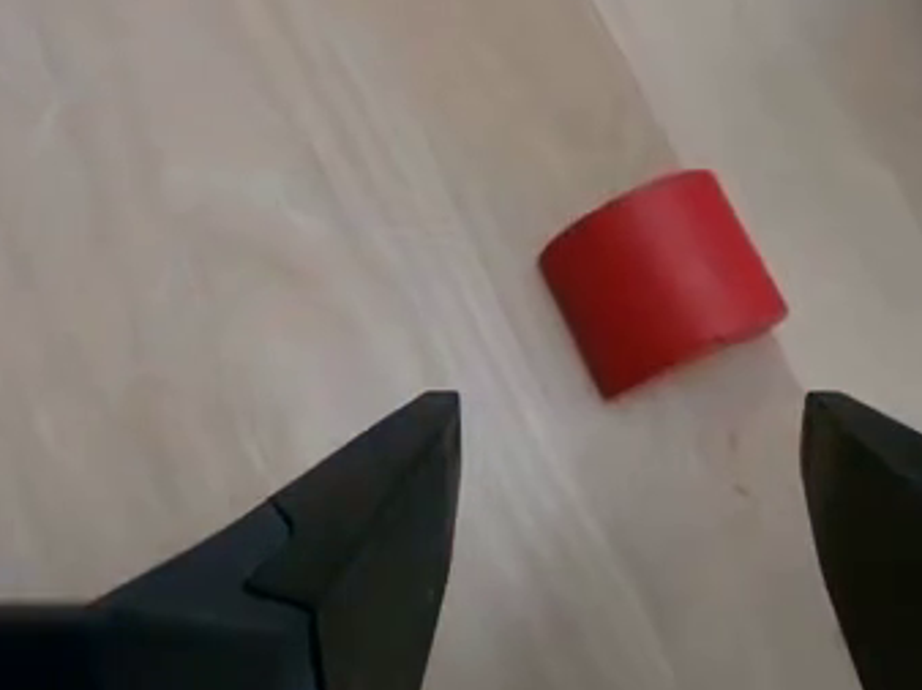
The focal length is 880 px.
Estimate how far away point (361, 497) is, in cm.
7.5
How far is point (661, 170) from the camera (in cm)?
17.7
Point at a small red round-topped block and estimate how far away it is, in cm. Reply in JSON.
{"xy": [664, 282], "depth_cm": 14.6}
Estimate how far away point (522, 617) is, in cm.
13.9
